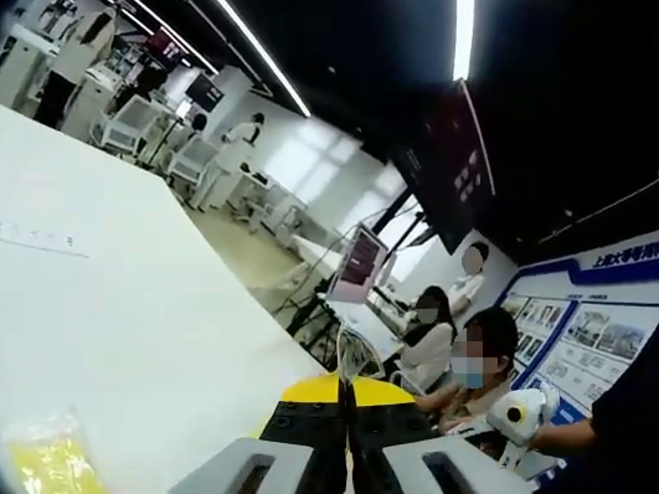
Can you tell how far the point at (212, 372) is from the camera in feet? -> Roughly 1.2 feet.
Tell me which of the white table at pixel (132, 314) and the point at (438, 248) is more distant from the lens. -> The point at (438, 248) is farther.
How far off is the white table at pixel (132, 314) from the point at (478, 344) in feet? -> Roughly 2.5 feet in a straight line.
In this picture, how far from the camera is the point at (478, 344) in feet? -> Close to 1.9 feet.
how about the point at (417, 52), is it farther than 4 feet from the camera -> Yes.
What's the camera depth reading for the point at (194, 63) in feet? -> Close to 16.3 feet.
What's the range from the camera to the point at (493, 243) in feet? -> It's roughly 12.9 feet from the lens.
